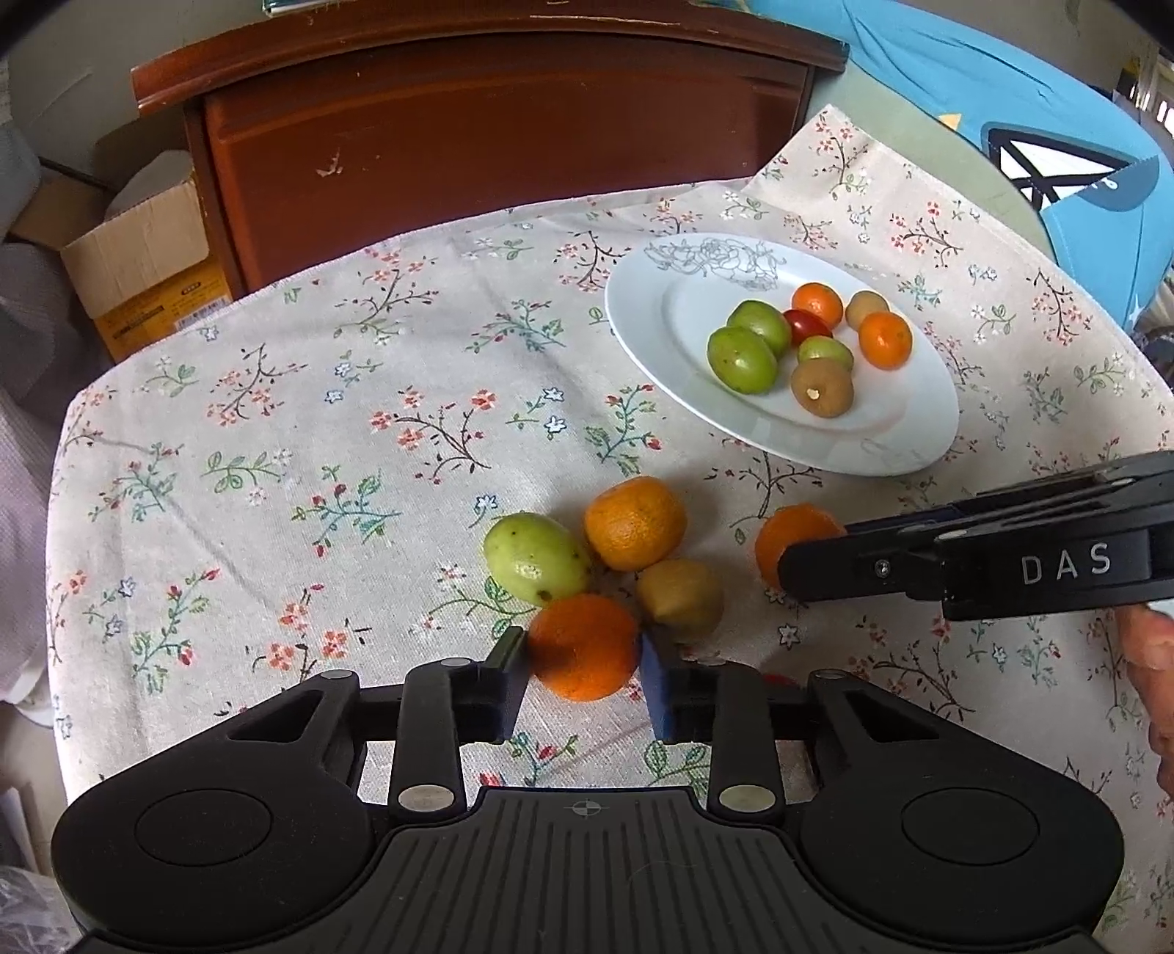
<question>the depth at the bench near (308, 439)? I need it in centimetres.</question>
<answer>I'd say 21.2 centimetres.</answer>
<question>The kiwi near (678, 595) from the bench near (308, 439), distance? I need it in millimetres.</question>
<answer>Around 164 millimetres.</answer>
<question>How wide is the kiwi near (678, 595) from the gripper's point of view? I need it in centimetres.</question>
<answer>The kiwi near (678, 595): about 2.4 centimetres.</answer>
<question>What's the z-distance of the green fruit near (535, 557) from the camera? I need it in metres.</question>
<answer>Around 0.164 metres.</answer>
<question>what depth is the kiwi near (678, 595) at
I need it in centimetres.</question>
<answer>Close to 16.2 centimetres.</answer>
